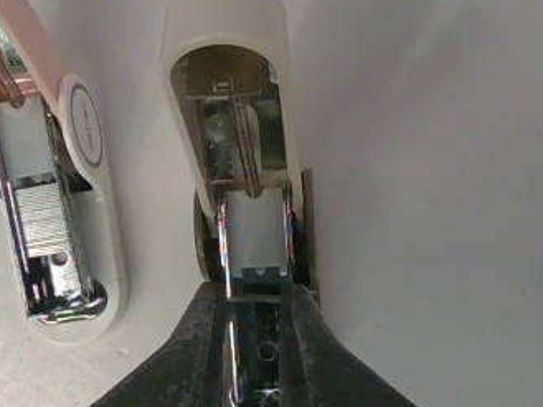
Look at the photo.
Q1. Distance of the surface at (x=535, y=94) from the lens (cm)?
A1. ~17.8 cm

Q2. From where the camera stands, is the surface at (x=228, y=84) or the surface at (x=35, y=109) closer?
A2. The surface at (x=228, y=84)

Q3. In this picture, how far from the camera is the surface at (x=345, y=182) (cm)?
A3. ~18.1 cm

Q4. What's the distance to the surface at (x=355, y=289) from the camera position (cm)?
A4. ~18.0 cm

